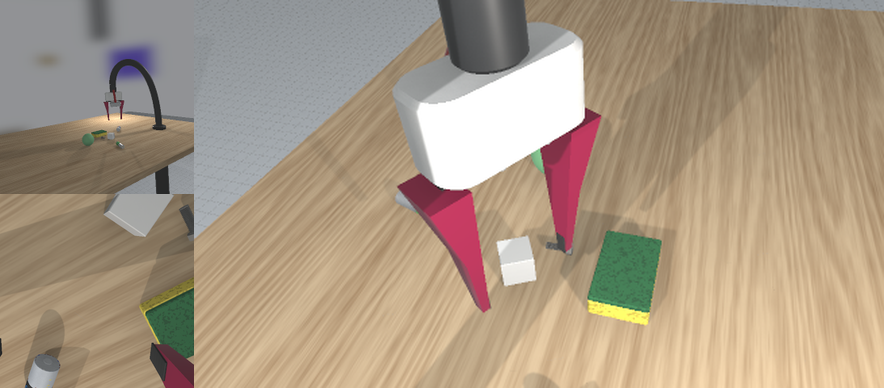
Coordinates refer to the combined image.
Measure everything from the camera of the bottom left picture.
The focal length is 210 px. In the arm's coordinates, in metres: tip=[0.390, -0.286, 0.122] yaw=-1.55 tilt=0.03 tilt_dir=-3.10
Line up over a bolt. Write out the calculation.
Bolt: pixel (192, 224)
Spot straight below the gripper: (77, 293)
Offset right in the picture ≈ 0.091 m
Offset up in the picture ≈ 0.063 m
Picture right, in the arm's axes = (cos(yaw), sin(yaw)) = (cos(-1.55), sin(-1.55)) = (0.021, -1.000)
Picture up, in the arm's axes = (-sin(yaw), cos(yaw)) = (1.000, 0.021)
Move = offset right · picture right + offset up · picture up = 0.091 · (0.021, -1.000) + 0.063 · (1.000, 0.021) = (0.065, -0.090) m
New position = tip + move = (0.390, -0.286) + (0.065, -0.090) = (0.455, -0.376) m
Distance to move = √(0.065² + (-0.090)²) = 0.111 m
Already lined up (within 0.02 m)? 0.111 ≥ 0.02, so no
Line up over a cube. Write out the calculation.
Cube: pixel (137, 211)
Spot straight below the gripper: (77, 293)
Offset right in the picture ≈ 0.040 m
Offset up in the picture ≈ 0.070 m
Picture right, in the arm's axes = (cos(yaw), sin(yaw)) = (cos(-1.55), sin(-1.55)) = (0.021, -1.000)
Picture up, in the arm's axes = (-sin(yaw), cos(yaw)) = (1.000, 0.021)
Move = offset right · picture right + offset up · picture up = 0.040 · (0.021, -1.000) + 0.070 · (1.000, 0.021) = (0.071, -0.039) m
New position = tip + move = (0.390, -0.286) + (0.071, -0.039) = (0.461, -0.325) m
Distance to move = √(0.071² + (-0.039)²) = 0.081 m
Already lined up (within 0.02 m)? 0.081 ≥ 0.02, so no
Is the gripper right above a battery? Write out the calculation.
Battery: pixel (43, 372)
Spot straight below the gripper: (77, 293)
Offset right in the picture ≈ -0.028 m
Offset up in the picture ≈ -0.068 m
Picture right, in the arm's axes = (cos(yaw), sin(yaw)) = (cos(-1.55), sin(-1.55)) = (0.021, -1.000)
Picture up, in the arm's axes = (-sin(yaw), cos(yaw)) = (1.000, 0.021)
Move = offset right · picture right + offset up · picture up = -0.028 · (0.021, -1.000) + (-0.068) · (1.000, 0.021) = (-0.069, 0.027) m
New position = tip + move = (0.390, -0.286) + (-0.069, 0.027) = (0.321, -0.259) m
Distance to move = √((-0.069)² + 0.027²) = 0.074 m
Lined up (within 0.02 m)? 0.074 ≥ 0.02, so no
